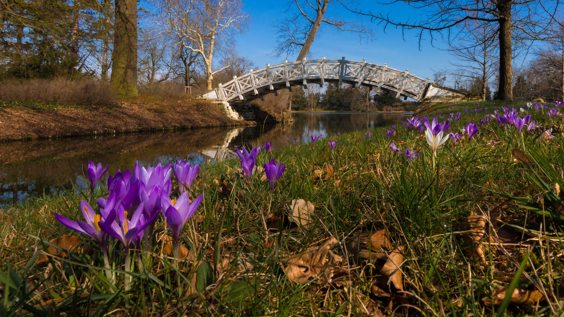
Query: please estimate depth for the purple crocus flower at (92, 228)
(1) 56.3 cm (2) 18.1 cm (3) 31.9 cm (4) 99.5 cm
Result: 3
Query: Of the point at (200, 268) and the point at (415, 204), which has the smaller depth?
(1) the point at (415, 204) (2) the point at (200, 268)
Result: 2
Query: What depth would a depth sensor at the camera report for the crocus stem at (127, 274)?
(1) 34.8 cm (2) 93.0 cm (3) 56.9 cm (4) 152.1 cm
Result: 1
